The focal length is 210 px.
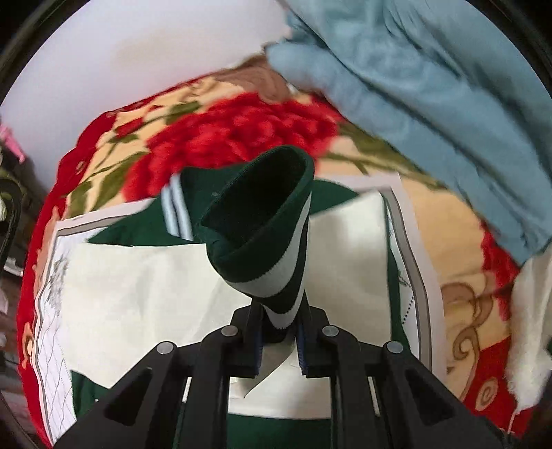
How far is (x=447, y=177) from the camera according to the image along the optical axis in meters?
0.320

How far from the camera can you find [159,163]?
1.282 ft

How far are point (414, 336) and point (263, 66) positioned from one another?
698 millimetres

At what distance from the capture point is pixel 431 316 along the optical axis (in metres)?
0.210

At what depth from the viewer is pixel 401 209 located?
0.941 feet

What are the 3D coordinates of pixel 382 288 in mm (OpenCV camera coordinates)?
(111, 60, 203)

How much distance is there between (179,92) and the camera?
0.585 metres

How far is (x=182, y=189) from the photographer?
1.012 feet

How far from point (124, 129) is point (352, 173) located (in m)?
0.740

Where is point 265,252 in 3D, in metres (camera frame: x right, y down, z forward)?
(-0.004, 0.006, 0.061)

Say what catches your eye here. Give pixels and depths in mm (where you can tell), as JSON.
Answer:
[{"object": "white patterned sheet", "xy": [51, 345]}, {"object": "light blue garment", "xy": [431, 96], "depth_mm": 277}, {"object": "white wall", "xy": [137, 51]}]

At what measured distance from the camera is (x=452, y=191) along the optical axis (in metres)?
0.304

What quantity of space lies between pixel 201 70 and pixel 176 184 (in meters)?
0.720

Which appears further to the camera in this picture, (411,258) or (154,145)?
(154,145)

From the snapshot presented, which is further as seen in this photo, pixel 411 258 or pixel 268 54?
pixel 268 54

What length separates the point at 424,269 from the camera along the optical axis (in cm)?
24.0

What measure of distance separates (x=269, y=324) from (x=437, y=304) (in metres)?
0.260

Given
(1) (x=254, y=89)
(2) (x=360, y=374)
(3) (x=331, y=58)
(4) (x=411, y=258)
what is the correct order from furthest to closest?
(1) (x=254, y=89), (3) (x=331, y=58), (4) (x=411, y=258), (2) (x=360, y=374)
